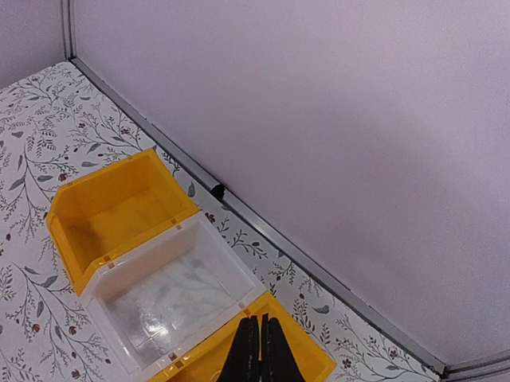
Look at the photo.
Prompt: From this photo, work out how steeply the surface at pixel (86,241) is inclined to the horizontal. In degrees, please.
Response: 1°

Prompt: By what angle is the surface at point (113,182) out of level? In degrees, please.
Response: 89°

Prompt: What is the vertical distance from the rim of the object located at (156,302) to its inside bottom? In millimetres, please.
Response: 76 millimeters

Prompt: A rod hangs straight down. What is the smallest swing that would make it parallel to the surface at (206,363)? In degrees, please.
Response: 90°

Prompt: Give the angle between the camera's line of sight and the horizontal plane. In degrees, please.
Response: 50°

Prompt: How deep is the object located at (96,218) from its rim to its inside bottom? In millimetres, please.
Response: 76 millimeters

